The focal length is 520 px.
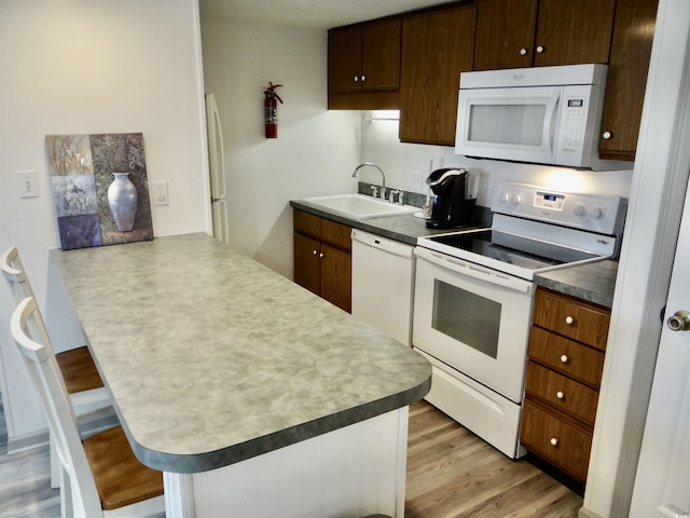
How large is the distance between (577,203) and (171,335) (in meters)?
1.99

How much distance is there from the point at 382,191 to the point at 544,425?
7.34 feet

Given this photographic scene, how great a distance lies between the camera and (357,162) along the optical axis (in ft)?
14.2

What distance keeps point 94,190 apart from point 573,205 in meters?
2.35

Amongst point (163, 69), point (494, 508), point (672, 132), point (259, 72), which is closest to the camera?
point (672, 132)

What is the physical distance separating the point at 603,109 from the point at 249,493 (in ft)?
6.66

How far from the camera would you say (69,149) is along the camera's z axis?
246 centimetres

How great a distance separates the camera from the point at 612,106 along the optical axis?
2.17m

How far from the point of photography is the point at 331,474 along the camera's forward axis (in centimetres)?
129

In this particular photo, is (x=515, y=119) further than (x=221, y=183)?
No

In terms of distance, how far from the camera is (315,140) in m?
4.09

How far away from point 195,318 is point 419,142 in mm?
2036

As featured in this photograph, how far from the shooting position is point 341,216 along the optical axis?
348cm

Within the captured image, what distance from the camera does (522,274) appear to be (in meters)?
2.25

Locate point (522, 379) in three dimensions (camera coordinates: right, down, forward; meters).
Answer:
(0.80, 0.54, 2.35)

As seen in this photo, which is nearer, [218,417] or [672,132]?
[218,417]

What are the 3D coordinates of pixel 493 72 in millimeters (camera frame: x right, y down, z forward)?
(743, -932, 2607)

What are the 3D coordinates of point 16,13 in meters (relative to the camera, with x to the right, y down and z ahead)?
(-1.42, -1.06, 2.25)

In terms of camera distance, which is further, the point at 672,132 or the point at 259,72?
the point at 259,72

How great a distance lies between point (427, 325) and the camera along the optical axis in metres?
2.85

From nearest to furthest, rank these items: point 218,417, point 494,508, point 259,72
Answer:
point 218,417, point 494,508, point 259,72

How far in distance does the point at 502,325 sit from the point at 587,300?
45 centimetres

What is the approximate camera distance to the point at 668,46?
1.63 meters
